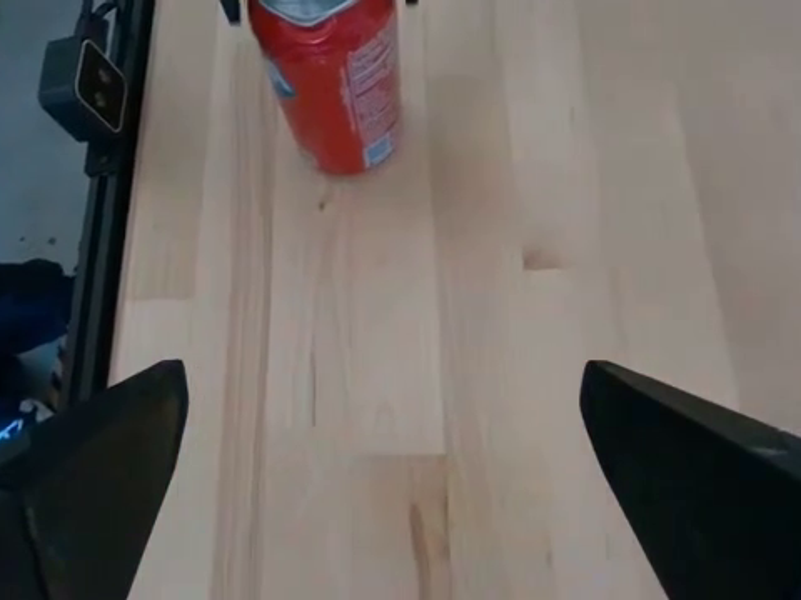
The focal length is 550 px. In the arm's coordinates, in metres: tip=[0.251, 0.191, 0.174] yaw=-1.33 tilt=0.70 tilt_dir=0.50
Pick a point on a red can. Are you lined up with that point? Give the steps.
Red can: pixel (326, 39)
Where the gripper would land if lowered straight down: (434, 443)
Gap right in the image ≈ -0.030 m
Gap up in the image ≈ 0.153 m
Image right, in the arm's axes = (cos(yaw), sin(yaw)) = (cos(-1.33), sin(-1.33)) = (0.238, -0.971)
Image up, in the arm's axes = (-sin(yaw), cos(yaw)) = (0.971, 0.238)
Move = gap right · image right + gap up · image up = -0.030 · (0.238, -0.971) + 0.153 · (0.971, 0.238) = (0.141, 0.066) m
Goal = tip + move = (0.251, 0.191) + (0.141, 0.066) = (0.392, 0.257) m
Length of the move = √(0.141² + 0.066²) = 0.156 m
Lined up (within 0.02 m)? 0.156 ≥ 0.02, so no
